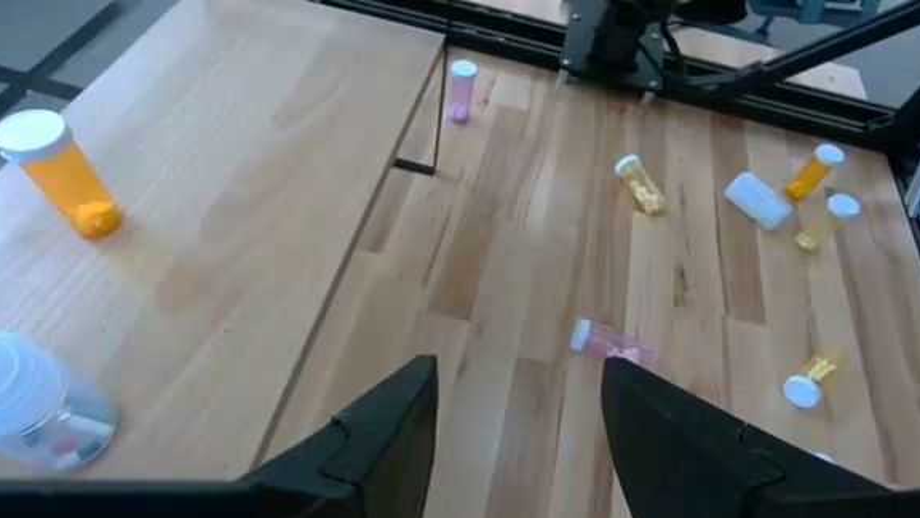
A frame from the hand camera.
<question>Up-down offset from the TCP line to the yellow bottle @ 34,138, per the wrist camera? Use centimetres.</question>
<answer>4.3 cm up</answer>
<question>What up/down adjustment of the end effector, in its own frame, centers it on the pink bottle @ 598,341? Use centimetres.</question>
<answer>13.0 cm down</answer>
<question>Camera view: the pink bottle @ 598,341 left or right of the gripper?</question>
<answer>Right</answer>
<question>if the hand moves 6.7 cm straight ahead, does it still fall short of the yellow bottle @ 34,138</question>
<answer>Yes</answer>
